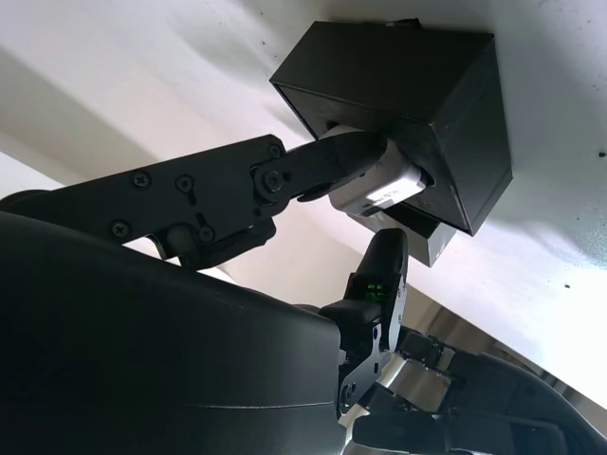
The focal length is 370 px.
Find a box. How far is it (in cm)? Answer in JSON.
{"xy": [446, 104], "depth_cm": 12.1}
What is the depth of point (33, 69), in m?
0.683
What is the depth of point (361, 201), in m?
0.160
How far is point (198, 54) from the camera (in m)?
0.370
